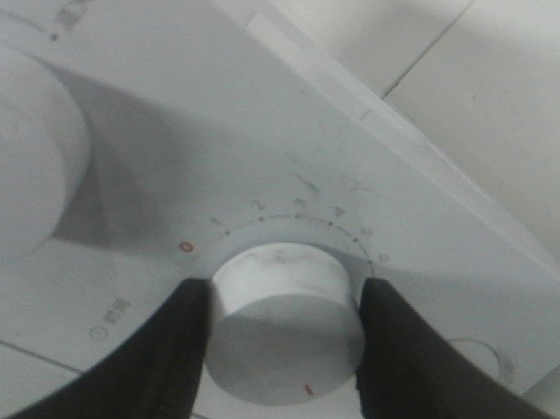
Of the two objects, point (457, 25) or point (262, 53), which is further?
point (457, 25)

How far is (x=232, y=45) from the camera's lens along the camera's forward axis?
0.306ft

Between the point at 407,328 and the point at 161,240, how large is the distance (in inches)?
2.13

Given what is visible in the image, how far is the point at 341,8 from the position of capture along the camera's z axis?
0.541 meters

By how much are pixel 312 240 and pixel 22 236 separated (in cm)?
5.8

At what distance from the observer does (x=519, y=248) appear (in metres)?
0.126

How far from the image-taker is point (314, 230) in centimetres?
11.2

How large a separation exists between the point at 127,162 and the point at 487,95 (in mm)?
229

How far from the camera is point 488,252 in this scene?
0.409ft

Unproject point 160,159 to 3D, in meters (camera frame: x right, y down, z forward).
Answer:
(-0.024, -0.010, 0.101)

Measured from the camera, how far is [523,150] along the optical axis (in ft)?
0.755

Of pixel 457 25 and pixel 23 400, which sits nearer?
pixel 23 400

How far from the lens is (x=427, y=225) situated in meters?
0.117

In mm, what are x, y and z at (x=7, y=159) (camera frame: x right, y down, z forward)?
(-44, -8, 82)

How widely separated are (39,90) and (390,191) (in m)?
0.072

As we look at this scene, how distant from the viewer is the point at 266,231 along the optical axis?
111 mm

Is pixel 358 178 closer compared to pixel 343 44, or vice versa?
pixel 358 178

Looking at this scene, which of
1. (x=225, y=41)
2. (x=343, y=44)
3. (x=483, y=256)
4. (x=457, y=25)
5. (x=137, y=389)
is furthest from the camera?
(x=343, y=44)

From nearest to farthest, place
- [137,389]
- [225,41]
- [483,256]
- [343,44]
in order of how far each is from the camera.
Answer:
[137,389]
[225,41]
[483,256]
[343,44]

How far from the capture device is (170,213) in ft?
0.348

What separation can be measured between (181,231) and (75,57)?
4.0cm

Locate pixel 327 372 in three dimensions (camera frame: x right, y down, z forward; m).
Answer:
(0.010, 0.035, 0.110)
